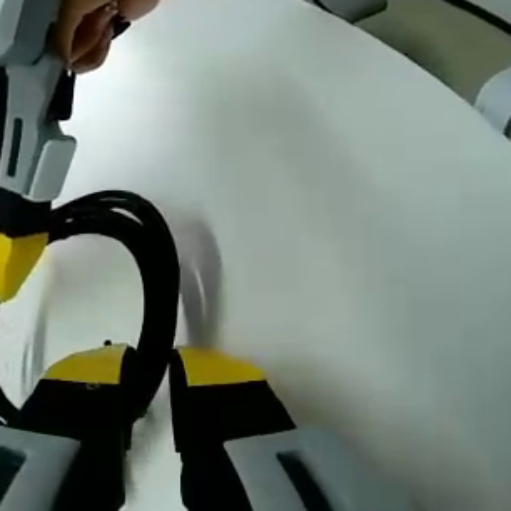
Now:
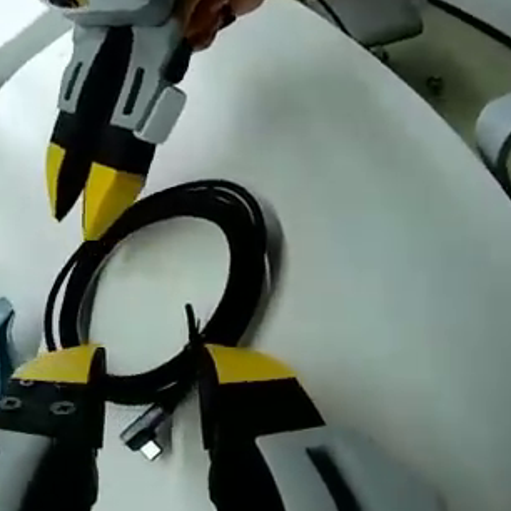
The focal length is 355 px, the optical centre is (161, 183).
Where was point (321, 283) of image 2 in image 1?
[397, 382]
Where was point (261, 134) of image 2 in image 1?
[272, 163]
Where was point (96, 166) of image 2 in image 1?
moved
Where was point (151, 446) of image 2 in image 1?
out of view
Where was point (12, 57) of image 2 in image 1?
out of view
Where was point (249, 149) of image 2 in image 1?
[260, 186]
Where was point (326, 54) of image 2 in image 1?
[330, 47]
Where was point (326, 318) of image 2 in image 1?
[408, 428]
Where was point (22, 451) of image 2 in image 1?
on the gripper
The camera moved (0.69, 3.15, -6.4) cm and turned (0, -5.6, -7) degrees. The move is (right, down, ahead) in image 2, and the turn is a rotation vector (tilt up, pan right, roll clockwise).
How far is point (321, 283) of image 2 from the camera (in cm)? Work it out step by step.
In image 1: (397, 382)
Lens distortion: too large to triangulate
Depth by eye ≈ 14.0 cm
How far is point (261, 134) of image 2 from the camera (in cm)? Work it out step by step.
In image 1: (272, 163)
Lens distortion: small
Corrected for the turn = (272, 163) rotated by (0, 5.6, 7) degrees = (313, 179)
Shift in x = 313 - 261 = 52 px
Pixels from centre = 313 - 161 = 152 px
Depth = (focal length × move right - pixels from centre × move ahead) / shift = (355 × 0.69 - 152 × (-6.4)) / 52 = (244.95 - (-972.8)) / 52 = 1217.75 / 52 = 23.4 cm
